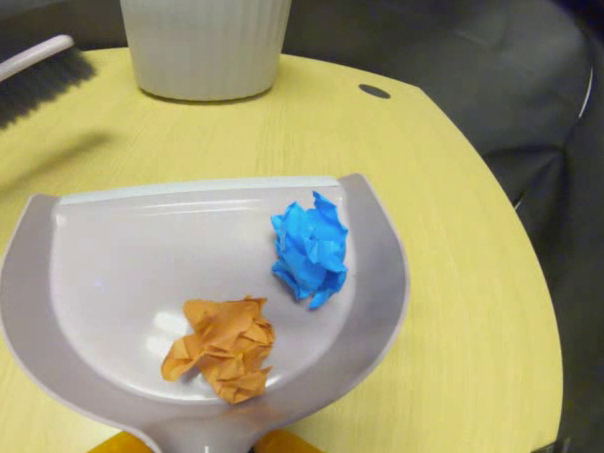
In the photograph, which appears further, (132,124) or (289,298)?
(132,124)

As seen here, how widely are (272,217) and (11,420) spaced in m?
0.208

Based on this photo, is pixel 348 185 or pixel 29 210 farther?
pixel 348 185

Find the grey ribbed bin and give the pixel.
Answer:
(206, 11)

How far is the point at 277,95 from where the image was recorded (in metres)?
0.398

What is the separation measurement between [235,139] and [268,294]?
0.193 metres

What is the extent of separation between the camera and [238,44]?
293 millimetres

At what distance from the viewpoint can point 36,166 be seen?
0.233 m

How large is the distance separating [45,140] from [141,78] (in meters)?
0.136

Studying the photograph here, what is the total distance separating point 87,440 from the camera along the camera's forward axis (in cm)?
10.4

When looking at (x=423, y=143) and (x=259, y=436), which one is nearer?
(x=259, y=436)

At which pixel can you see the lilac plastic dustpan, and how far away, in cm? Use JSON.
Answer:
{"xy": [127, 282], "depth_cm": 16.1}

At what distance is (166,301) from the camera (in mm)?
161

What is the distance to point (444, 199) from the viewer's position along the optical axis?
32.4cm

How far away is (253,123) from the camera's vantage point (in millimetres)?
334

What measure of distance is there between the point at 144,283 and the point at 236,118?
0.241 m

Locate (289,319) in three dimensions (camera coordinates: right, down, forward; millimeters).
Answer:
(-5, 56, 171)

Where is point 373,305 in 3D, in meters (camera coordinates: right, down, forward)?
(0.039, 0.044, 0.167)

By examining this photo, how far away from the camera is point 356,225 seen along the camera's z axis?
0.202 metres
